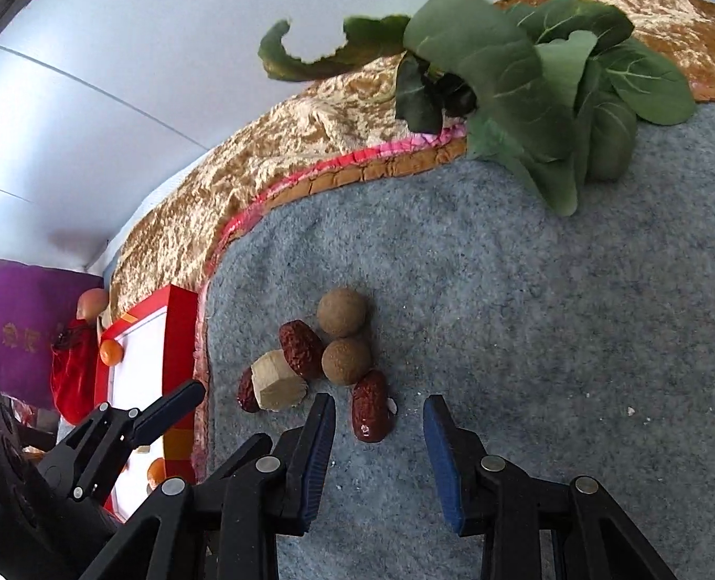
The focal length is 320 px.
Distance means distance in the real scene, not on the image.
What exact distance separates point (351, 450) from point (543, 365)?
0.096 m

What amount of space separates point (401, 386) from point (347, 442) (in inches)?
1.60

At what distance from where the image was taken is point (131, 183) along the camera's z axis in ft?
1.245

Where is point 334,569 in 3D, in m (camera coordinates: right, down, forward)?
(-0.014, 0.140, 0.117)

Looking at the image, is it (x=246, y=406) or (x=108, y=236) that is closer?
(x=246, y=406)

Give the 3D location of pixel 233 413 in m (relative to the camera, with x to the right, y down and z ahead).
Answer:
(-0.083, 0.079, 0.190)

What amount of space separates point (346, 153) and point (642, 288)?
0.534ft

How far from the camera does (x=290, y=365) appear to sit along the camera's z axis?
5.97 inches

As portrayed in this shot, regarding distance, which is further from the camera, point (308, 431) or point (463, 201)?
point (463, 201)

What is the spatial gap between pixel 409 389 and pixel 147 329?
0.993 feet

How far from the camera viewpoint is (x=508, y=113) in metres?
0.071

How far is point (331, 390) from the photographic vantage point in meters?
0.155

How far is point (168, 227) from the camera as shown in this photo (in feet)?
1.072

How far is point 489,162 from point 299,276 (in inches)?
4.37

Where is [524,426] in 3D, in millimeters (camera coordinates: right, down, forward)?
(61, 49, 99)

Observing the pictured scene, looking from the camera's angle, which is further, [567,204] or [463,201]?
[463,201]

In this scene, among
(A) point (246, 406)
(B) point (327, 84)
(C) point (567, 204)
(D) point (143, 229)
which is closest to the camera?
(C) point (567, 204)

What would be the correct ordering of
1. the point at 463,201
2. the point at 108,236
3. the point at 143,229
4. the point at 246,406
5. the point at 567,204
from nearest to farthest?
the point at 567,204
the point at 463,201
the point at 246,406
the point at 143,229
the point at 108,236

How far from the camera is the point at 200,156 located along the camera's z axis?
0.344 meters

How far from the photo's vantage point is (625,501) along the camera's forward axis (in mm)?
63

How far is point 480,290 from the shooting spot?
0.393 ft

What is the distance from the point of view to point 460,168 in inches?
5.26

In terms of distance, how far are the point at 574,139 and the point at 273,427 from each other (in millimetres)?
195
